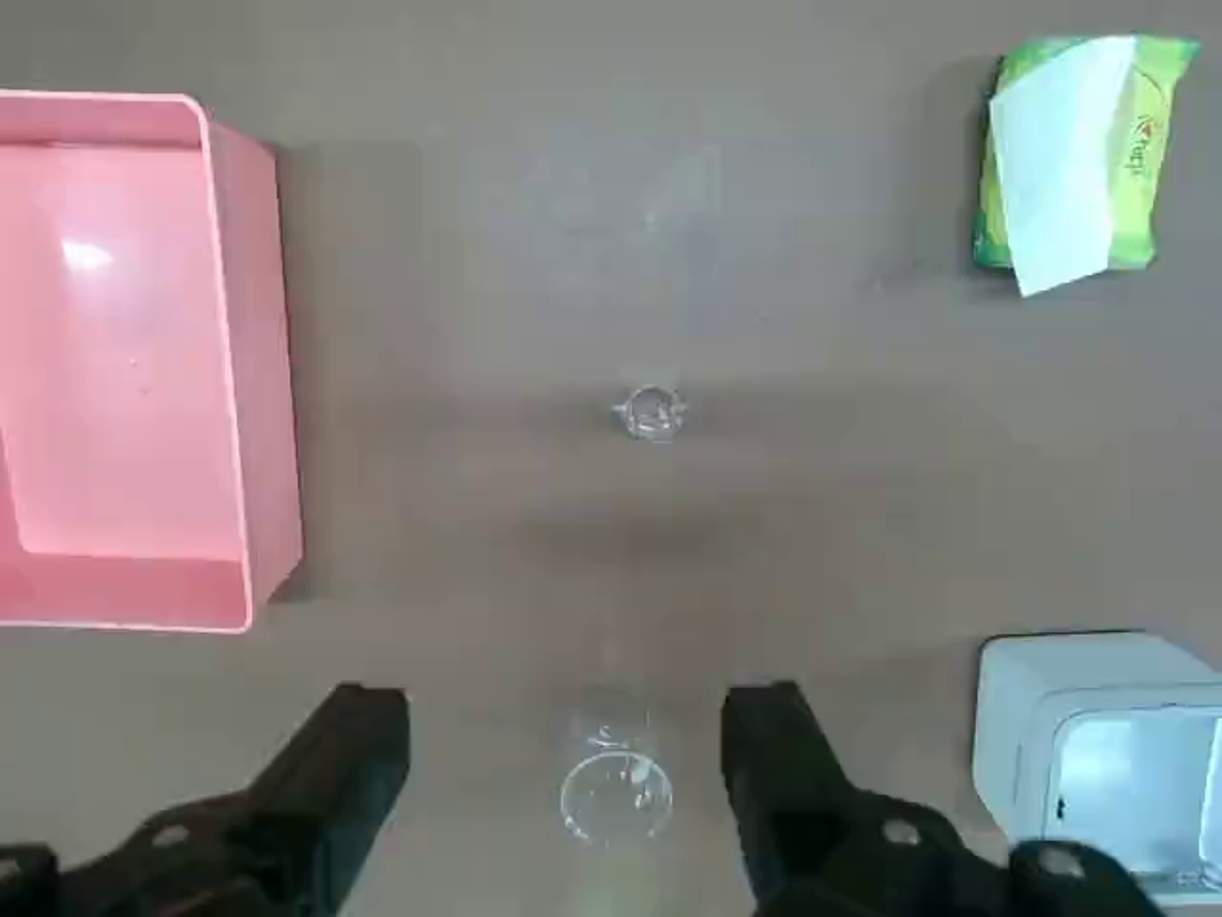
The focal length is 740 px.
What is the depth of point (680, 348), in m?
0.53
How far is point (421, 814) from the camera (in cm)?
62.5
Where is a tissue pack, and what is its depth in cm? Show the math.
Position in the image: (1075, 165)
Opposite edges: (1047, 290), (1099, 37)
Size in the image = √((1099 - 1047)² + (290 - 37)²) = 258 px
Real size ≈ 14.3 cm
Distance = focal length × real size / size in the image = 740 × 14.3 / 258 = 41.0 cm
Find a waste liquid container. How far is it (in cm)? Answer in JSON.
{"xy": [251, 363], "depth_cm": 46.5}
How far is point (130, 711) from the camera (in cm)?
60.5
